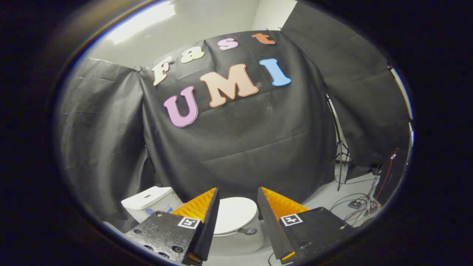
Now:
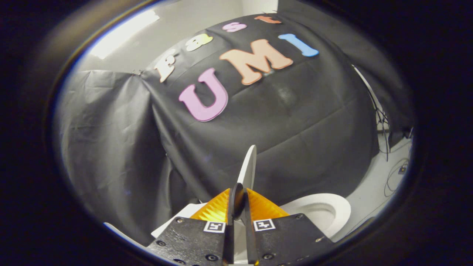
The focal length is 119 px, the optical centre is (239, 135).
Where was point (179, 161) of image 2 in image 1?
[153, 153]
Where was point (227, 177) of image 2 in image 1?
[187, 172]
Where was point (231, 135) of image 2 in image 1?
[193, 141]
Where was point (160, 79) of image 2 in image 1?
[153, 83]
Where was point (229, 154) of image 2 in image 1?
[191, 155]
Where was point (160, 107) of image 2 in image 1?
[149, 107]
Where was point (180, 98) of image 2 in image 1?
[164, 104]
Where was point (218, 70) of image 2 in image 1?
[196, 88]
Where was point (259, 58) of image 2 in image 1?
[230, 84]
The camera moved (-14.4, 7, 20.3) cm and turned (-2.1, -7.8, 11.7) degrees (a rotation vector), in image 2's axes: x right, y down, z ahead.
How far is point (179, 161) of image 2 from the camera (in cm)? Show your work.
Same point in image 1: (153, 153)
Lens distortion: too large to triangulate
Depth ≈ 57.1 cm
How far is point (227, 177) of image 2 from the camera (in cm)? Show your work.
Same point in image 1: (187, 172)
Lens distortion: too large to triangulate
Depth ≈ 54.6 cm
